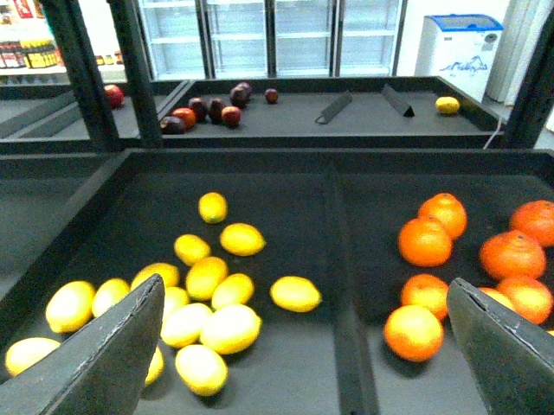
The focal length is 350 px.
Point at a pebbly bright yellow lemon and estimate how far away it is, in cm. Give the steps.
Position in the image: (241, 239)
Endpoints: (220, 239), (264, 239)
Apparent span = 264 - 220 = 44 px
Physical span: about 8.8 cm
Depth = focal length * physical span / apparent span = 350 * 8.8 / 44 = 70.0 cm
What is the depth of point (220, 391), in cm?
46.6
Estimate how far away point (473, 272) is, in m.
0.639
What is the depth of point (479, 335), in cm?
8.6
